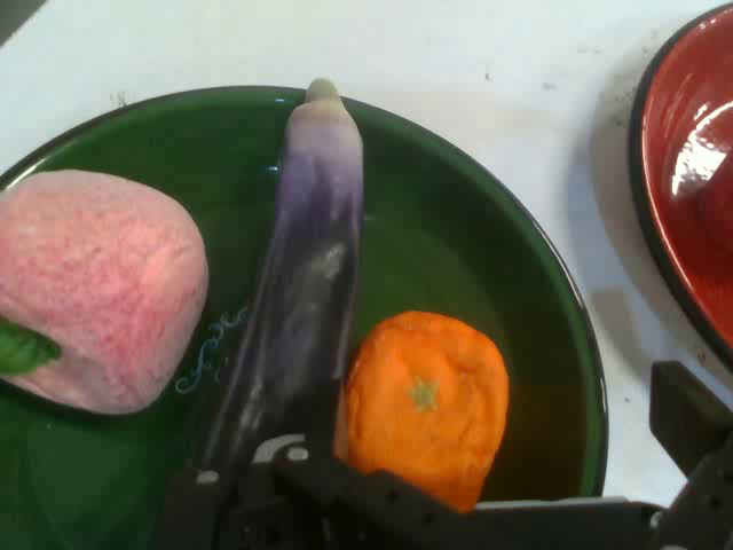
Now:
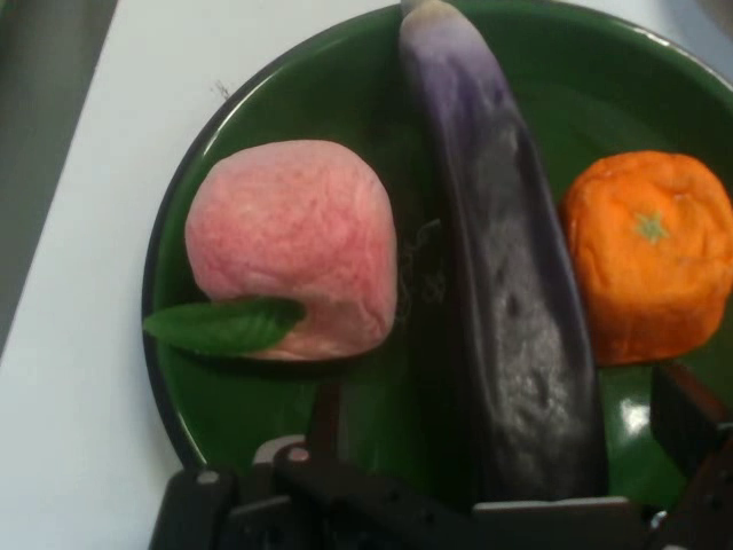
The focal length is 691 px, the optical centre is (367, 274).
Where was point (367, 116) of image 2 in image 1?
[244, 180]
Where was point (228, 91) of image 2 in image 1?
[128, 104]
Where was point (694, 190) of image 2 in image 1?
[479, 374]
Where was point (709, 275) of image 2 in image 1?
[456, 463]
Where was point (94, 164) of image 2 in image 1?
out of view
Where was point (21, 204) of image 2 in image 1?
out of view
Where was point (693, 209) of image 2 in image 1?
[470, 392]
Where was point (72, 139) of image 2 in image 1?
out of view
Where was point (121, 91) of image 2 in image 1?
[26, 65]
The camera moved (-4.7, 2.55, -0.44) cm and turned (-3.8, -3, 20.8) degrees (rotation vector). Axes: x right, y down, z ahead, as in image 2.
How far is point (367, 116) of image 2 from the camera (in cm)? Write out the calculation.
In image 1: (244, 180)
Lens distortion: small
With the camera's turn undone = (244, 180) rotated by (3.8, 3, -20.8) degrees = (246, 178)
Shift in x = 246 - 367 = -121 px
Pixels from centre = 246 - 367 = -121 px
Depth = (focal length · move right - pixels from centre · move ahead) / shift = (691 · (-4.7) - (-121) · (-0.44)) / (-121) = (-3247.7 - 53.24) / (-121) = -3300.94 / (-121) = 27.3 cm
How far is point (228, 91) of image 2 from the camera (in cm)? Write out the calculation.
In image 1: (128, 104)
Lens distortion: small
With the camera's turn undone = (128, 104) rotated by (3.8, 3, -20.8) degrees = (112, 149)
Shift in x = 112 - 228 = -116 px
Pixels from centre = 112 - 367 = -255 px
Depth = (focal length · move right - pixels from centre · move ahead) / shift = (691 · (-4.7) - (-255) · (-0.44)) / (-116) = (-3247.7 - 112.2) / (-116) = -3359.9 / (-116) = 29.0 cm
